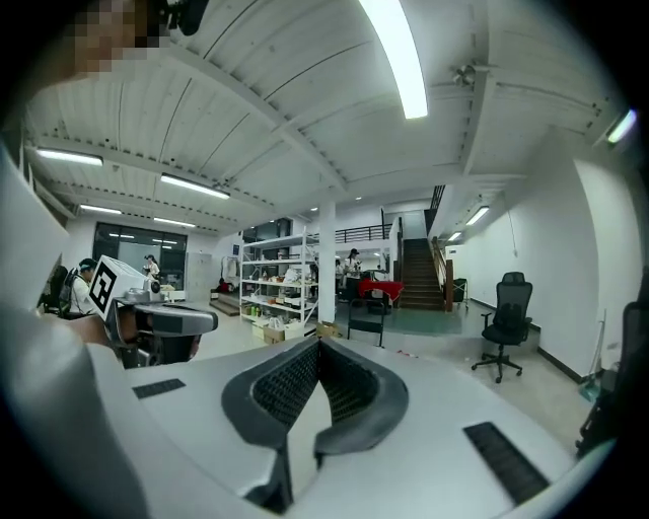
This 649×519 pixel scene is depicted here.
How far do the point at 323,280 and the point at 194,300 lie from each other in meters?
5.100

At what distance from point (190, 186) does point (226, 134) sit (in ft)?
3.353

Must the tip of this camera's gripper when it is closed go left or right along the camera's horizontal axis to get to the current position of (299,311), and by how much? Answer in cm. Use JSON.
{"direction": "left", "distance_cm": 36.3}

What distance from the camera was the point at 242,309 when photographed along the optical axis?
10.895 feet

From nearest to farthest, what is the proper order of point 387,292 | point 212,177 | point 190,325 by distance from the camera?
point 190,325 → point 212,177 → point 387,292

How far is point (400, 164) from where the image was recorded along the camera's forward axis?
1979 mm

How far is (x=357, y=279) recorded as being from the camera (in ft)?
11.750

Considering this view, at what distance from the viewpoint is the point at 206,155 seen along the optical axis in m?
1.653

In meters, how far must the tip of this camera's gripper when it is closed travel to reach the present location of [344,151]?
2.361

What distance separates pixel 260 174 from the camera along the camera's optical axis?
2339 millimetres

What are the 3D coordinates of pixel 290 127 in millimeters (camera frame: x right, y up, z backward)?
(-358, 1510, -1365)

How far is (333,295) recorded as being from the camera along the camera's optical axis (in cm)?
279.8

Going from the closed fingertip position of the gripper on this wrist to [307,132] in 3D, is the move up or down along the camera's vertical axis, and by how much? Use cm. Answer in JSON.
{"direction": "up", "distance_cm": 161.0}

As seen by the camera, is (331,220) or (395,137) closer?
(395,137)

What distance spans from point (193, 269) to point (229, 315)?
2635 mm

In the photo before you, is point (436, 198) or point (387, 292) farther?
point (436, 198)

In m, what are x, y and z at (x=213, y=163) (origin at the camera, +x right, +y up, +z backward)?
(-1.712, 1.556, -1.863)

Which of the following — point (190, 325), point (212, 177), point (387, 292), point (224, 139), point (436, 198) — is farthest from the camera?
point (436, 198)

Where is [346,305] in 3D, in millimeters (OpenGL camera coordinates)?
(675, -1232, -4299)

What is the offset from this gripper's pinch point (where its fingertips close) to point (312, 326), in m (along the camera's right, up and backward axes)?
(-0.178, -1.145, -2.637)

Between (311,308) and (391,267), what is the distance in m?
2.523

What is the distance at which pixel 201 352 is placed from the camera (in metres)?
1.800

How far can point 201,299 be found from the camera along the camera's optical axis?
15.568 ft

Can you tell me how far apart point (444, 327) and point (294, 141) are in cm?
350.5

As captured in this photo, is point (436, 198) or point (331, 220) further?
point (436, 198)

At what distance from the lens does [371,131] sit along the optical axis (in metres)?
1.441

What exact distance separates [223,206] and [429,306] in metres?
5.912
